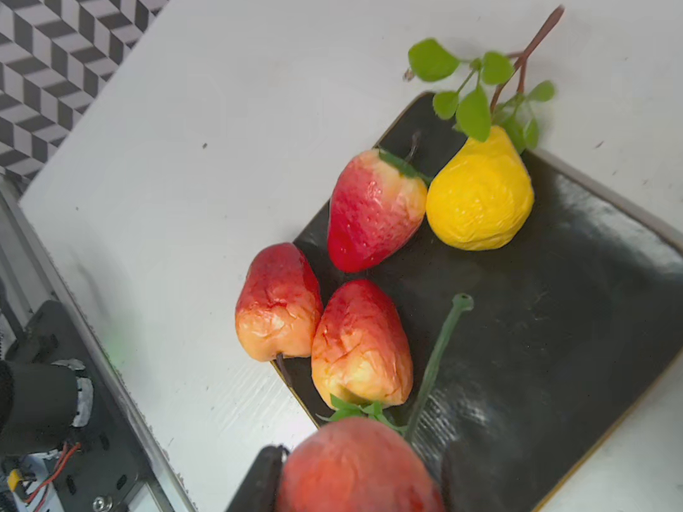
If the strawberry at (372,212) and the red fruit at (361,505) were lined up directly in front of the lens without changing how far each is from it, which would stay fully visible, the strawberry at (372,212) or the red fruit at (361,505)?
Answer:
the red fruit
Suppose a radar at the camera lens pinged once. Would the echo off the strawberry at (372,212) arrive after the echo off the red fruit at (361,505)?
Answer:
yes
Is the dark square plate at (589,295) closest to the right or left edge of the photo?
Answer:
right
